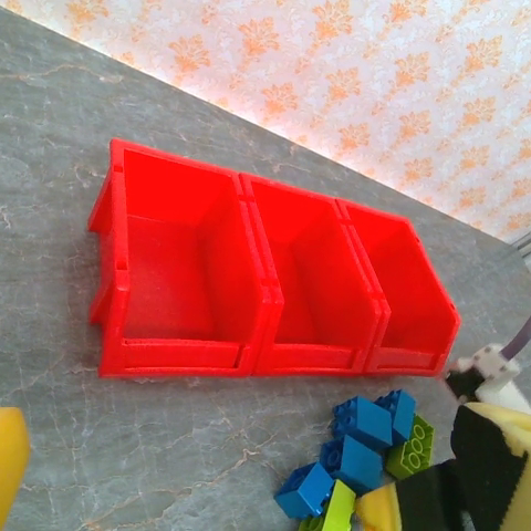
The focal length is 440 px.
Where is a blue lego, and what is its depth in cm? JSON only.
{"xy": [306, 489], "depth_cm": 31.2}
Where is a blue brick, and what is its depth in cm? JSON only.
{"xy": [349, 459], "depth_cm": 34.5}
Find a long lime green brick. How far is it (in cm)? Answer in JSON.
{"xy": [409, 458], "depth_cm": 39.6}
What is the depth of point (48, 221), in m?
0.369
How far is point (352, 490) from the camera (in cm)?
34.4
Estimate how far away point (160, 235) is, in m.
0.420
